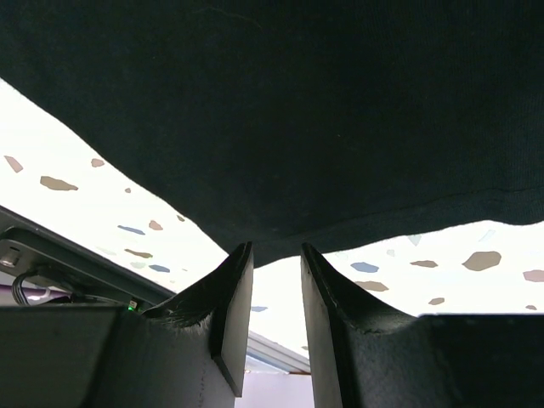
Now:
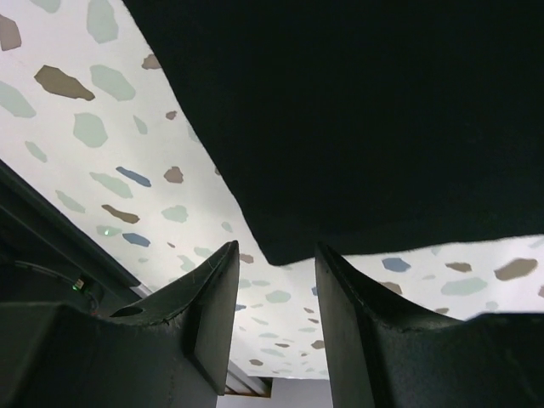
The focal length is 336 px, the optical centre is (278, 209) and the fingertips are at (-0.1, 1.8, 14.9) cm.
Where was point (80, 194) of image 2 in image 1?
[107, 244]
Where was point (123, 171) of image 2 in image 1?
[123, 227]
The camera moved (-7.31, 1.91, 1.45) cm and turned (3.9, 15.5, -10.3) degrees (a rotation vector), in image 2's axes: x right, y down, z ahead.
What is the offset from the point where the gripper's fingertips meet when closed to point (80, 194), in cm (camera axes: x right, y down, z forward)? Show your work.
In image 1: (107, 244)
Lens distortion: small
With the camera's turn undone = (107, 244) rotated by (-3.9, -15.5, 10.3) degrees = (-38, 230)
Shift in x = -38 − 80 = -118 px
Pixels from centre = -38 − 278 = -316 px
Depth = (focal length × move right − pixels from centre × move ahead) ÷ shift = (336 × (-7.31) − (-316) × 1.45) ÷ (-118) = (-2456.16 − (-458.2)) ÷ (-118) = -1997.96 ÷ (-118) = 16.9 cm
Right of the camera = (x − centre x) × depth ÷ focal length = (80 − 278) × 16.9 ÷ 336 = -10.0 cm
Down from the camera = (y − centre y) × depth ÷ focal length = (194 − 209) × 16.9 ÷ 336 = -0.8 cm
From the fingertips = (right, down, depth) − fingertips = (-10.0, -0.8, 16.9) − (-0.1, 1.8, 14.9) = (-9.9, -2.6, 2.0) cm
Is that point where the fingertips would close? no
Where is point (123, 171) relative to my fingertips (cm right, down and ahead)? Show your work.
In image 1: (123, 227)
Lens distortion: small
With the camera's turn undone = (123, 227) rotated by (-3.9, -15.5, 10.3) degrees = (-10, 213)
Shift in x = -10 − 123 = -133 px
Pixels from centre = -10 − 278 = -288 px
Depth = (focal length × move right − pixels from centre × move ahead) ÷ shift = (336 × (-7.31) − (-288) × 1.45) ÷ (-133) = (-2456.16 − (-417.6)) ÷ (-133) = -2038.56 ÷ (-133) = 15.3 cm
Right of the camera = (x − centre x) × depth ÷ focal length = (123 − 278) × 15.3 ÷ 336 = -7.1 cm
Down from the camera = (y − centre y) × depth ÷ focal length = (171 − 209) × 15.3 ÷ 336 = -1.7 cm
From the fingertips = (right, down, depth) − fingertips = (-7.1, -1.7, 15.3) − (-0.1, 1.8, 14.9) = (-7.0, -3.5, 0.4) cm
Is that point where the fingertips would close? no
